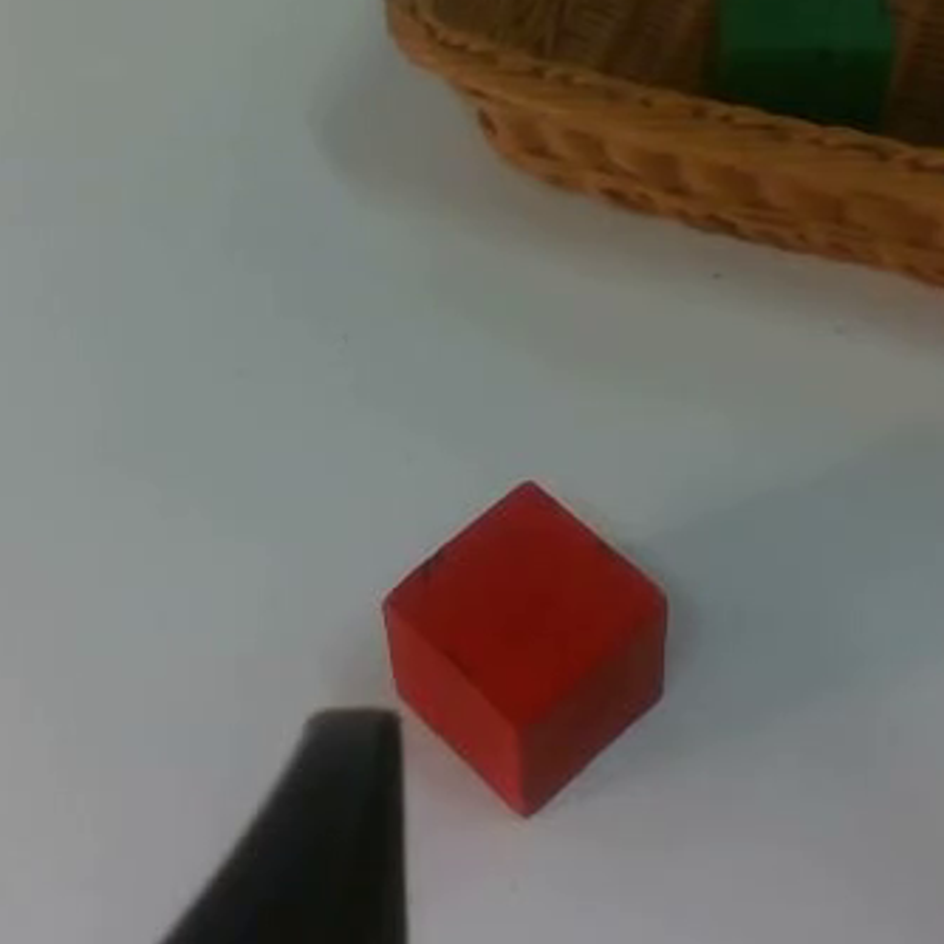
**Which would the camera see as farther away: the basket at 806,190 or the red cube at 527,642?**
the basket

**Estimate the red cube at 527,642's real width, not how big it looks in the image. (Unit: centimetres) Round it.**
6 cm

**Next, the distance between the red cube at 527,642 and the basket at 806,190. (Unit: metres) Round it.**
0.17 m

